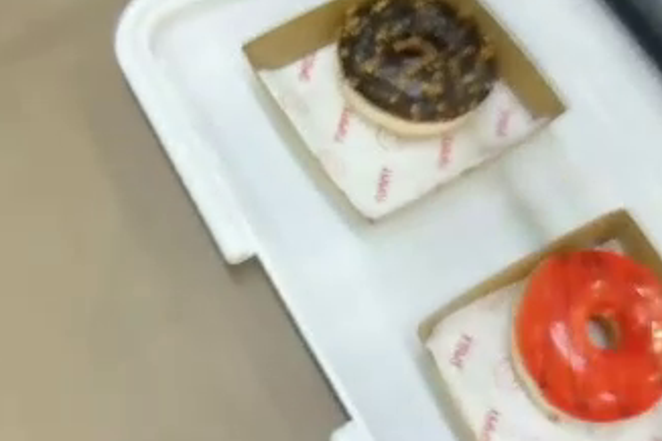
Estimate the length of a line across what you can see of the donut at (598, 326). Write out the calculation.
Actual span ≈ 8.9 cm
Edges: (597, 250), (597, 423)
Span in pixels = 423 - 250 = 173 px
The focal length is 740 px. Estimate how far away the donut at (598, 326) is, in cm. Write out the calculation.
Depth = focal length · actual span / span in pixels = 740 · 8.9 / 173 = 38.1 cm
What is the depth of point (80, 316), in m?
0.38
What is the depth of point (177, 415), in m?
0.37
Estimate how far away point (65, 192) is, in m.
0.40
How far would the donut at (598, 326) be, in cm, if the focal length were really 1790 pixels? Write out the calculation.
Depth = focal length · actual span / span in pixels = 1790 · 8.9 / 173 = 92.1 cm
